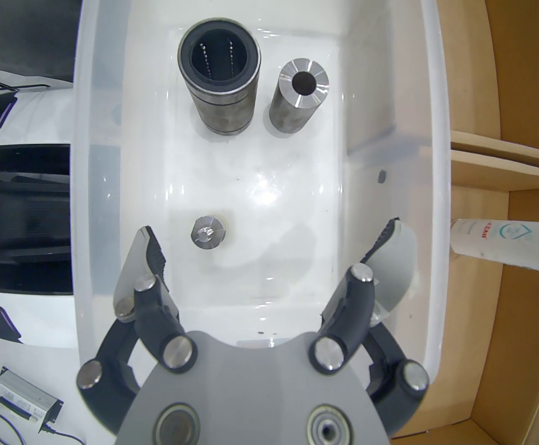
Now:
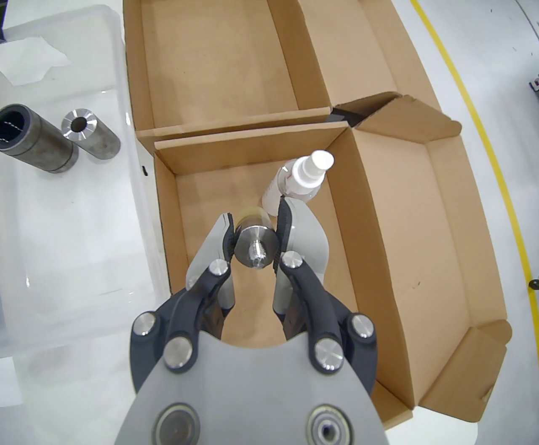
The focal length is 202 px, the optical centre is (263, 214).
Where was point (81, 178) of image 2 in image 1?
[252, 150]
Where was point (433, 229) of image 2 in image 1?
out of view
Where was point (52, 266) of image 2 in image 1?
[200, 253]
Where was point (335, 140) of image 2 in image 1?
out of view
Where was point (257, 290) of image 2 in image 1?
hidden
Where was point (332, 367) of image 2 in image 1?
on the gripper
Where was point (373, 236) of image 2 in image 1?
out of view
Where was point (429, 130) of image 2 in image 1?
out of view
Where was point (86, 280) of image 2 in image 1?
[239, 278]
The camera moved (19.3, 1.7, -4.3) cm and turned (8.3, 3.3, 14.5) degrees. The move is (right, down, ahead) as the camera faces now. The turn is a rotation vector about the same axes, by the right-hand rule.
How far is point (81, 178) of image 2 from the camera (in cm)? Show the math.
Same point in image 1: (252, 150)
Lens distortion: too large to triangulate
Depth ≈ 24.2 cm
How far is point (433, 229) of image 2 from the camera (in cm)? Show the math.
Same point in image 1: out of view, so can't triangulate
Depth ≈ 27.6 cm
